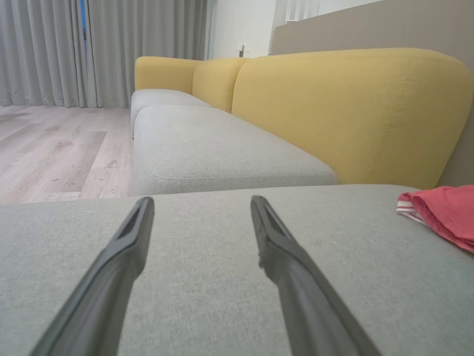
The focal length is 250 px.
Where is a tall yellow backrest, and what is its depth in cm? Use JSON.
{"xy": [368, 106], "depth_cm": 64.6}
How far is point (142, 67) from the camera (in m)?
2.50
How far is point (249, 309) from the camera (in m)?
0.20
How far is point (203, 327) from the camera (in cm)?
18.7
